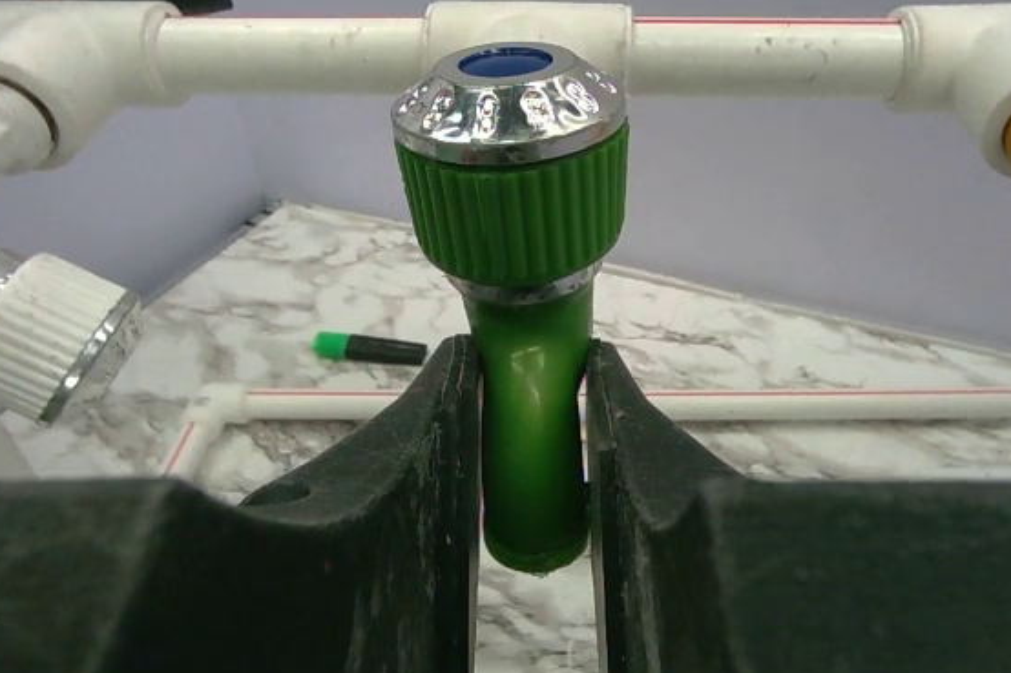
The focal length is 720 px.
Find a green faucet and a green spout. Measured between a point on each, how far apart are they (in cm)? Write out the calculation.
Green faucet: pixel (511, 134), depth ≈ 9.8 cm
Green spout: pixel (531, 347), depth ≈ 12.1 cm
Difference across the image ≈ 3.2 cm
Depth difference = 12.1 − 9.8 = 2.3 cm
Straight-line distance = √(difference across the image² + depth difference²) = √(3.2² + 2.3²) = 3.9 cm
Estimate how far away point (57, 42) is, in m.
0.208
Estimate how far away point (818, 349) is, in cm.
67.8
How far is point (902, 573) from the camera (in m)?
0.031
